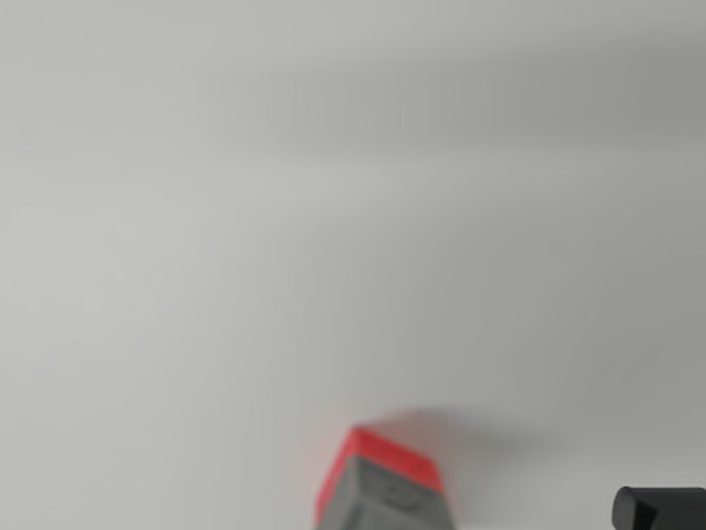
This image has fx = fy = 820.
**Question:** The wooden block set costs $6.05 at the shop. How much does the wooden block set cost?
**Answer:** The wooden block set costs $6.05.

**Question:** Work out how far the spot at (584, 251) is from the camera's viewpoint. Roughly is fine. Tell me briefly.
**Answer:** 47 centimetres, roughly.

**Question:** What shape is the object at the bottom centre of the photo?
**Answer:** Blocky, with straight edges

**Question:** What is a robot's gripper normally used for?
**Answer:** It is used for grasping and holding objects.

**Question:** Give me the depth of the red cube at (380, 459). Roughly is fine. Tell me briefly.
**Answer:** Roughly 45 centimetres from the viewpoint.

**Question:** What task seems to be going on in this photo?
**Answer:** A robot or hand-held gripper seems to be handling or approaching a small block, though the exact task isn't clear.

